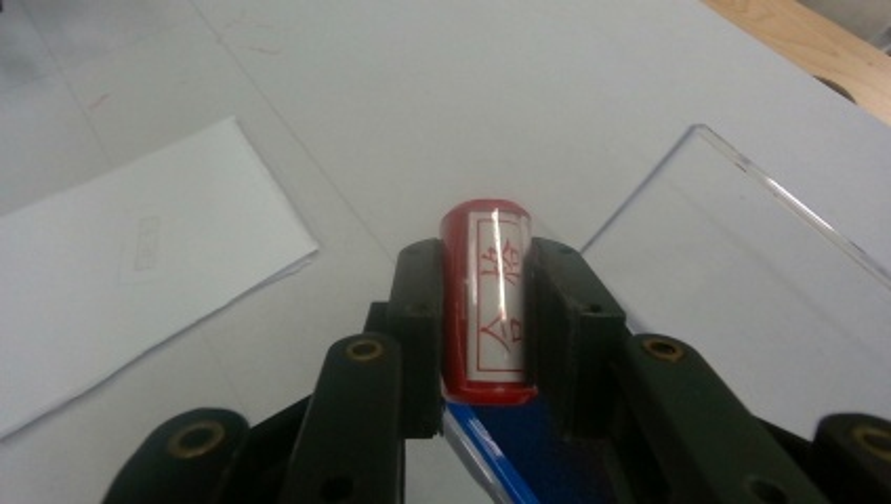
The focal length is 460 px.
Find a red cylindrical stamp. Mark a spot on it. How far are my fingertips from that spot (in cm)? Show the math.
Where the fingertips would meet: pixel (480, 278), depth ≈ 11.2 cm
Red cylindrical stamp: pixel (486, 236), depth ≈ 9.6 cm
Forward = object depth − fingertip depth = 9.6 − 11.2 = -1.6 cm
Right of the fingertips ≈ 0.0 cm
Down from the fingertips ≈ -1.0 cm
Straight-line distance = √(forward² + right² + down²) = √((-1.6)² + 0.0² + (-1.0)²) = 1.9 cm
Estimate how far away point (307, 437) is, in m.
0.05
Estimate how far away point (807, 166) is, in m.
0.26
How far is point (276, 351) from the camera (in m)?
0.21
